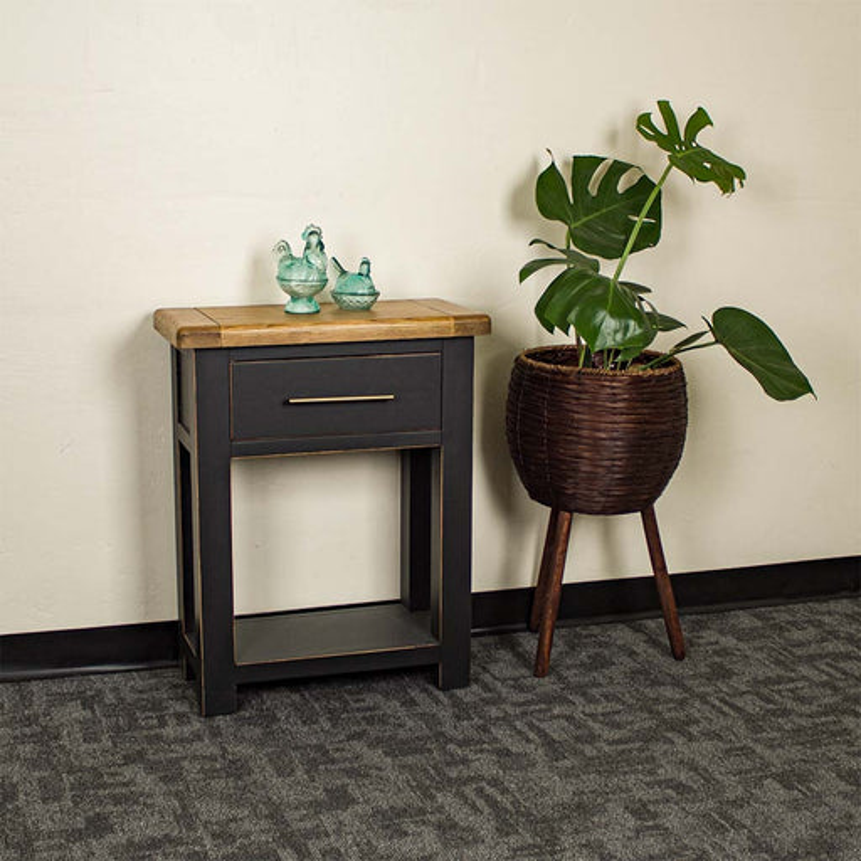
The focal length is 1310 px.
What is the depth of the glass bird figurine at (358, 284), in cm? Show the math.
Edge pixels: (364, 257), (364, 311)
Actual size ≈ 11.3 cm
Size in the image = 311 - 257 = 54 px
Distance = focal length · actual size / size in the image = 1310 · 11.3 / 54 = 274.1 cm
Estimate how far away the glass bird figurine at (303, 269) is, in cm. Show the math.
Edge pixels: (307, 225), (316, 313)
Actual size ≈ 18.3 cm
Size in the image = √((316 - 307)² + (313 - 225)²) = 88 px
Distance = focal length · actual size / size in the image = 1310 · 18.3 / 88 = 272.4 cm
